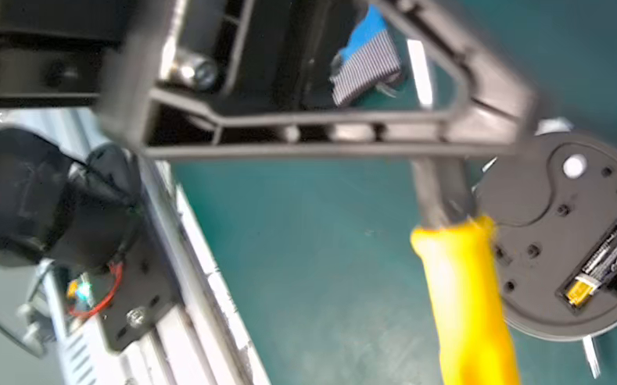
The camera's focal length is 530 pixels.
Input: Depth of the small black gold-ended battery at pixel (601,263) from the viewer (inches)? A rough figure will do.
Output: 11 inches
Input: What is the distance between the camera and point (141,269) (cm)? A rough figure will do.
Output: 54 centimetres
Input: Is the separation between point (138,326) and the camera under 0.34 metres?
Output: no
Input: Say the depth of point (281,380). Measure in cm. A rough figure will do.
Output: 43 centimetres
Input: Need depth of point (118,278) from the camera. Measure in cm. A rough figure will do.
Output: 55 centimetres
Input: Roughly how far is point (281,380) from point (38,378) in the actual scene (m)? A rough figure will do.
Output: 0.26 metres
